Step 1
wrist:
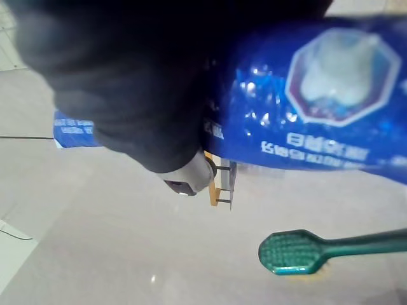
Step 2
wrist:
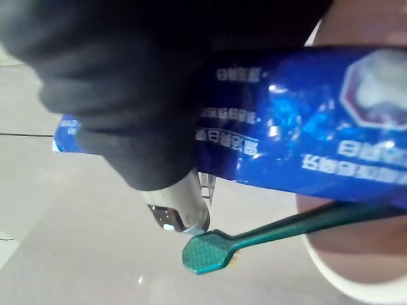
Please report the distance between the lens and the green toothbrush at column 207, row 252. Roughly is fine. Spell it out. One hundred six millimetres.
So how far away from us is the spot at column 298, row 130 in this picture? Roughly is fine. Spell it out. Sixty-four millimetres.
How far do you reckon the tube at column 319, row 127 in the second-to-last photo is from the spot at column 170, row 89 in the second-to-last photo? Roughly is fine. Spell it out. Forty-eight millimetres.
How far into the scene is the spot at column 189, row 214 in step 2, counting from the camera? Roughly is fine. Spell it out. Ninety-four millimetres.
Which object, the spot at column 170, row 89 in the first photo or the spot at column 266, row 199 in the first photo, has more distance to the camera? The spot at column 266, row 199 in the first photo.
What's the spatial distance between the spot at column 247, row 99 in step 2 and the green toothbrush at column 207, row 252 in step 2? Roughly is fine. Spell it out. Eighty-three millimetres.
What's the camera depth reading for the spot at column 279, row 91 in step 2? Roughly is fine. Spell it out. Sixty-one millimetres.
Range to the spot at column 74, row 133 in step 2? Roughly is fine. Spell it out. One hundred three millimetres.
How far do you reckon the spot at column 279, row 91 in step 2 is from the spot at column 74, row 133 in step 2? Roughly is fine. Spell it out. One hundred one millimetres.
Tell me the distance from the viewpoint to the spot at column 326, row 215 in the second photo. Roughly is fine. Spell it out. Eighty-one millimetres.
